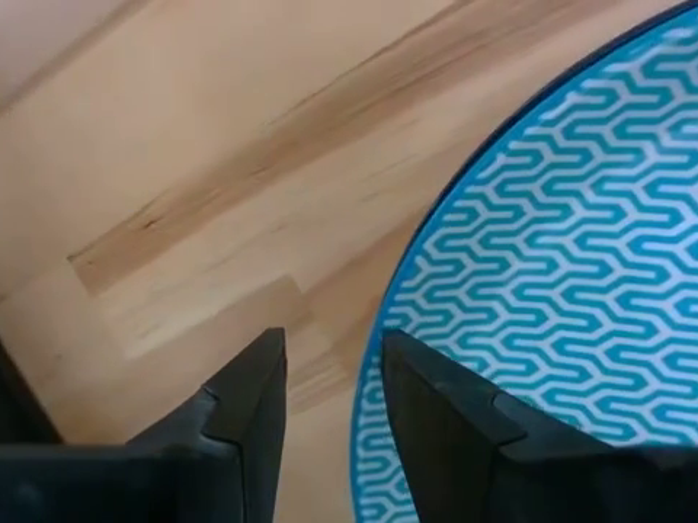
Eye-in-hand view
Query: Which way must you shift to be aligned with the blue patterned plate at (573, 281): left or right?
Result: It's right for the blue patterned plate at (573, 281).
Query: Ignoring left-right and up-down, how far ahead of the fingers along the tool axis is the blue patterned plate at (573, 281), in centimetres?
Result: 2.3 centimetres along the approach axis.
